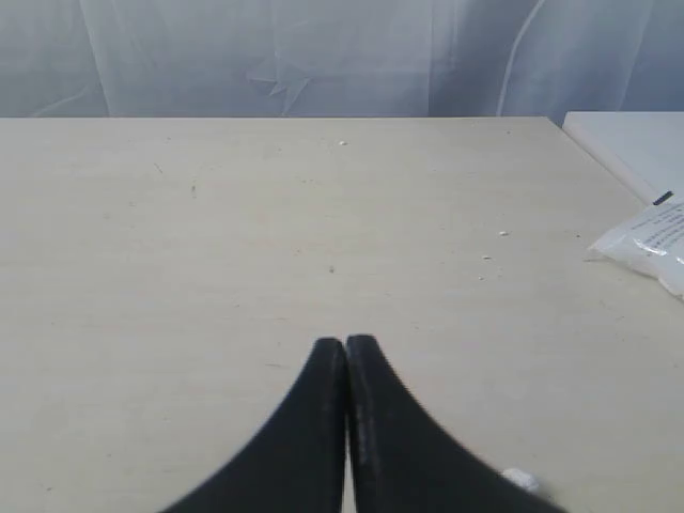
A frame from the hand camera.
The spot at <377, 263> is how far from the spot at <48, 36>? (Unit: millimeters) around 513 mm
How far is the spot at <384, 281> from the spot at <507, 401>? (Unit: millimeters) around 120 mm
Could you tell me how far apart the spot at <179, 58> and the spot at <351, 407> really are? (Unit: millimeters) around 643 mm
